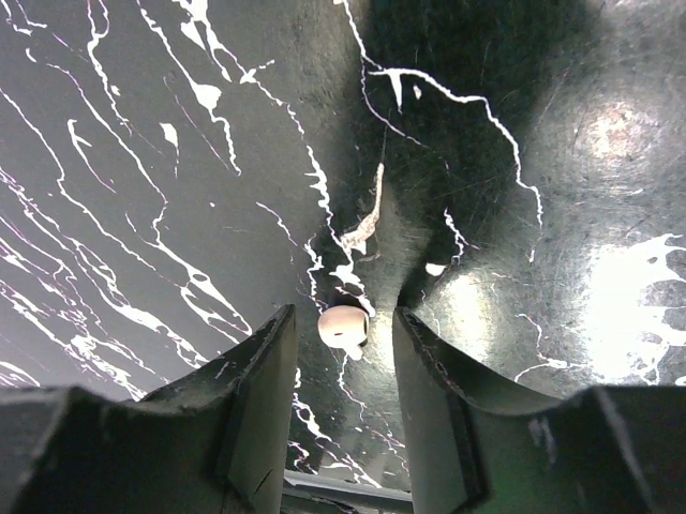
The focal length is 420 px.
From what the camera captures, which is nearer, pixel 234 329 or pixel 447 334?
pixel 447 334

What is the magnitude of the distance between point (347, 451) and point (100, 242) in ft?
0.59

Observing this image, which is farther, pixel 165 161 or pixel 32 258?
pixel 32 258

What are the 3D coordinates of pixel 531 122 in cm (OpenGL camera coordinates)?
(4.1, 3.1, -9.3)

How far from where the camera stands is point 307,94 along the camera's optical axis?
104mm

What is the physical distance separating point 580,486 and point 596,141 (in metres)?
0.08

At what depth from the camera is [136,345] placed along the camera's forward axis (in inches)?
9.41

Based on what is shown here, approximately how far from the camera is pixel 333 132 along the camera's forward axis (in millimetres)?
109

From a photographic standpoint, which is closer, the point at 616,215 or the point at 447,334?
the point at 616,215

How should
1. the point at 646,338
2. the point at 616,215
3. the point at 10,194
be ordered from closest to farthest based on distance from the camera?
the point at 616,215, the point at 646,338, the point at 10,194

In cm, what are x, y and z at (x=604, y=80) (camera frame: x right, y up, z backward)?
(5.2, 3.6, -8.3)

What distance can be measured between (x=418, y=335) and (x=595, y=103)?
67 millimetres

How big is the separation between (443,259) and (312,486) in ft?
0.87

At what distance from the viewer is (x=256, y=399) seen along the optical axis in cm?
8.6

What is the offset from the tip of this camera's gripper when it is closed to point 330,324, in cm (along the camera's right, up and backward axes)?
(-0.4, -0.3, 0.0)

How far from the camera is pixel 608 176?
0.10 meters

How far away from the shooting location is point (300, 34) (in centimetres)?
9.5

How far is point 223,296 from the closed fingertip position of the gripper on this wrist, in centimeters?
5.8

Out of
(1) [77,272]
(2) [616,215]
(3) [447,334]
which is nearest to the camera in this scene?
(2) [616,215]

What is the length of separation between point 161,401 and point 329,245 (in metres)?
0.08

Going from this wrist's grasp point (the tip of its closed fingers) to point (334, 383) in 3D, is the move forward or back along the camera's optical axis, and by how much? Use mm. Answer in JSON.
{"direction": "forward", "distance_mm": 52}

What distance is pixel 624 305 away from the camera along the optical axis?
0.12 m

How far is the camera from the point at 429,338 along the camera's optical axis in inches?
4.32

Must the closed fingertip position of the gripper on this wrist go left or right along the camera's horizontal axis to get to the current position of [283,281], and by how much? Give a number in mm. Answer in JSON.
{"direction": "left", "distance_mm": 22}

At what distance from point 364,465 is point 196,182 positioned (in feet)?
0.68

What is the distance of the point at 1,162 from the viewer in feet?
0.52

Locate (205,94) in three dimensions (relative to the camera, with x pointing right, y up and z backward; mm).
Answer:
(-38, 45, -113)
